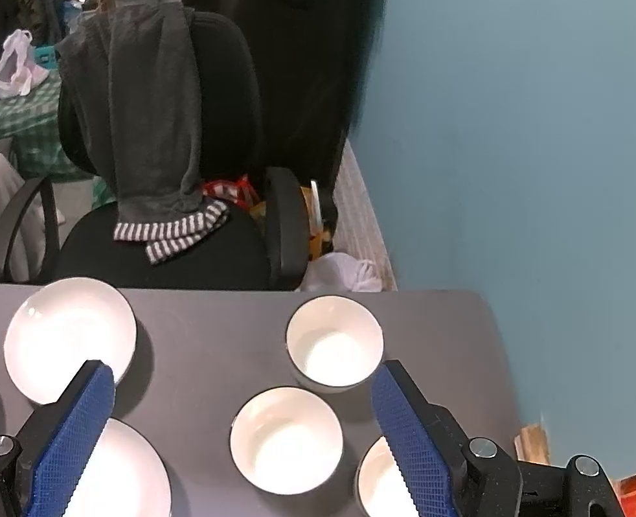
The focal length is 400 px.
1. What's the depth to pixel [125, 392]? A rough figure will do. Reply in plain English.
The estimated depth of pixel [125, 392] from the camera is 39 cm.
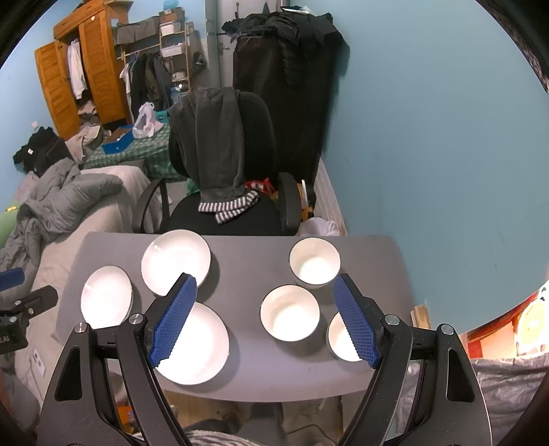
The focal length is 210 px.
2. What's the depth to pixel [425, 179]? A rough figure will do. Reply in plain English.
The estimated depth of pixel [425, 179] from the camera is 38 cm.
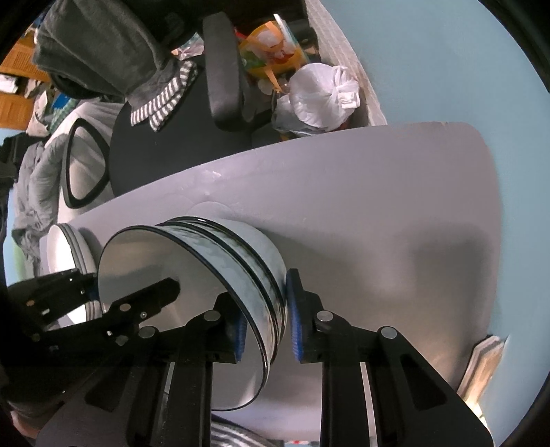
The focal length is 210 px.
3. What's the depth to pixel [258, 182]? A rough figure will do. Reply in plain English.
The estimated depth of pixel [258, 182] from the camera is 17 cm.
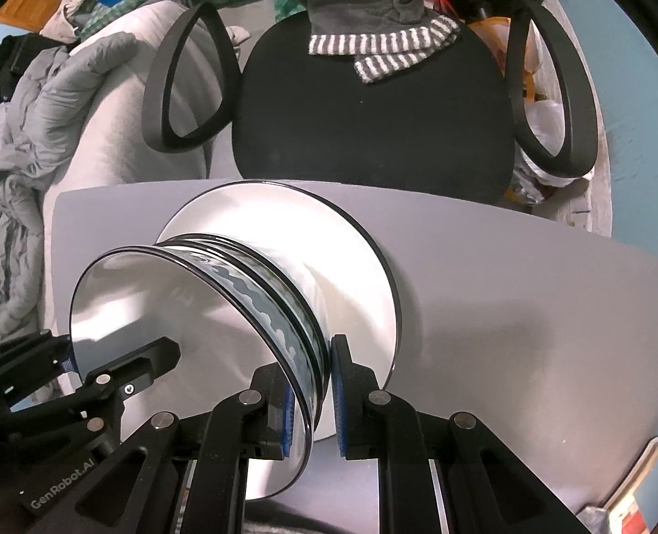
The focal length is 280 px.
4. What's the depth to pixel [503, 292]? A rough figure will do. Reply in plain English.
The estimated depth of pixel [503, 292] from the camera is 17 cm.
